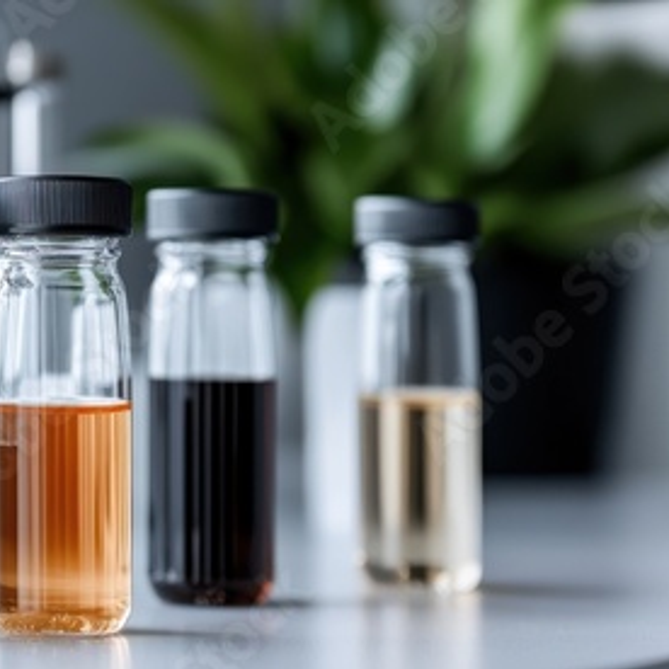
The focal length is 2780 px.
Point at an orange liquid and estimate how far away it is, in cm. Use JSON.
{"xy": [56, 517], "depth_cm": 45.3}
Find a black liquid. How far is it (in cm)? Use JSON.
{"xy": [212, 490], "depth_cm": 49.6}
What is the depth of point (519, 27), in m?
0.703
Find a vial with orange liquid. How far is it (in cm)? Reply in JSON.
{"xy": [54, 410], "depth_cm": 45.4}
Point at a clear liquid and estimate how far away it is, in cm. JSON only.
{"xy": [422, 488], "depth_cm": 52.4}
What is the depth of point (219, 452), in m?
0.497
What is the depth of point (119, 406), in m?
0.460
